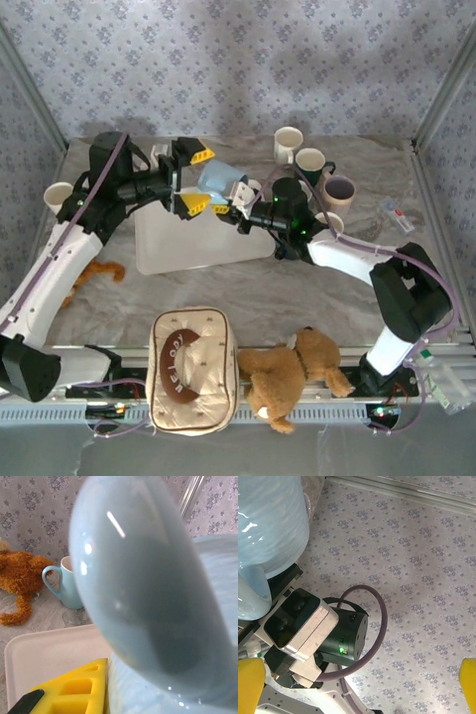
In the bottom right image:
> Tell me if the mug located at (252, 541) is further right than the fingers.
Nope.
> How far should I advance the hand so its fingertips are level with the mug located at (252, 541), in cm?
About 4.4 centimetres, forward only.
